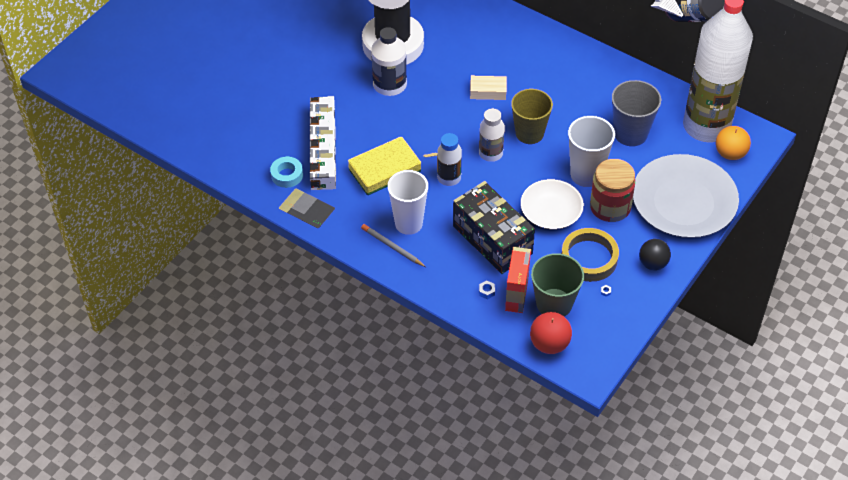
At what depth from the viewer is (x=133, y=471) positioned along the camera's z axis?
10.791ft

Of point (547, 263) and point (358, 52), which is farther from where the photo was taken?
point (358, 52)

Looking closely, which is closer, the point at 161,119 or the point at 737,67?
the point at 737,67

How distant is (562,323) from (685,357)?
3.721 ft

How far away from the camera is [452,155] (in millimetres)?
2589

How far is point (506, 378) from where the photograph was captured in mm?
3427

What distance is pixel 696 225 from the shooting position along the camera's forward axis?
8.481ft

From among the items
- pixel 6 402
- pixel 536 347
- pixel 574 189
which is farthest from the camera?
pixel 6 402

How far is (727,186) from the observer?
2.621m

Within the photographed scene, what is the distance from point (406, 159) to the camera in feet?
8.697

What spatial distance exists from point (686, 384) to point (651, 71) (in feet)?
2.961

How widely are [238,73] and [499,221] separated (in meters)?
0.637

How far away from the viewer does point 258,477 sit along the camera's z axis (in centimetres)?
327.8

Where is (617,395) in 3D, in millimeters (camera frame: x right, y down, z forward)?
(442, 355, 3398)

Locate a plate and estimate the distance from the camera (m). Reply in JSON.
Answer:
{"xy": [685, 195], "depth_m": 2.628}

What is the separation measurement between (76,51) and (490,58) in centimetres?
79.5

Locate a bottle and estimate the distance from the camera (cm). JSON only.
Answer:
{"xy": [449, 160], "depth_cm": 259.3}

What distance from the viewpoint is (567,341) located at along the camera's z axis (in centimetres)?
240.3

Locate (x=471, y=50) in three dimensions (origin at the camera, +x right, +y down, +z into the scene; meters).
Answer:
(0.091, -0.363, 2.849)
